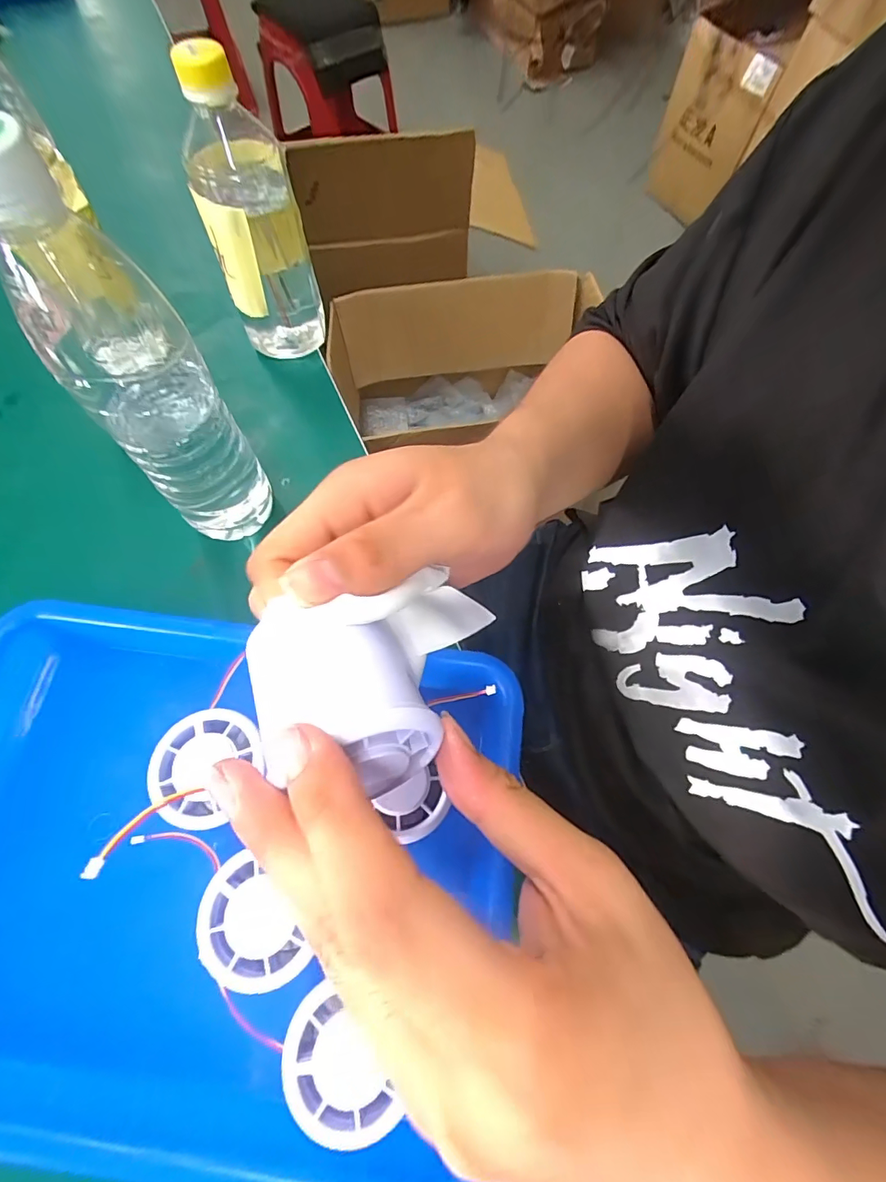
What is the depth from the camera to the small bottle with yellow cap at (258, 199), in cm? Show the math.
Edges: (200, 38), (286, 360)
Physical size across the view ≈ 24.8 cm
Size in the image = √((286 - 200)² + (360 - 38)²) = 333 px
Focal length ≈ 470 px
Distance from the camera = focal length × physical size / size in the image = 470 × 24.8 / 333 = 35.0 cm
